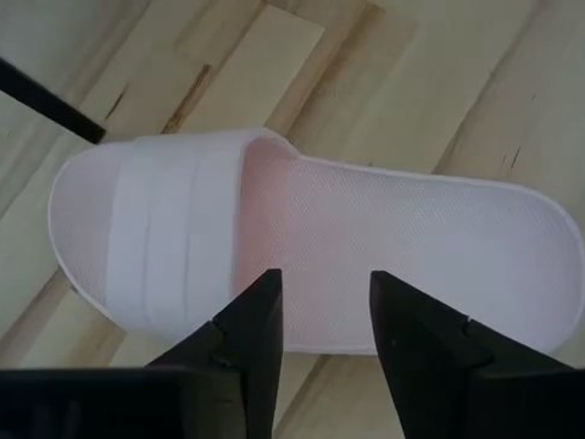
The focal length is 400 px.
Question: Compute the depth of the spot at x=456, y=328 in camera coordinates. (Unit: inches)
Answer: 3 inches

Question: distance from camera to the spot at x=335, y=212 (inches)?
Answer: 7 inches

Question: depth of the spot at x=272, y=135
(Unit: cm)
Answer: 16 centimetres

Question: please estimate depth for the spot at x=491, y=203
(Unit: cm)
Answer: 16 centimetres

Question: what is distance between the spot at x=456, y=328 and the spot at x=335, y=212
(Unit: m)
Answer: 0.11 metres

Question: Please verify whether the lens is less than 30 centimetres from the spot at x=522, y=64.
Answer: yes

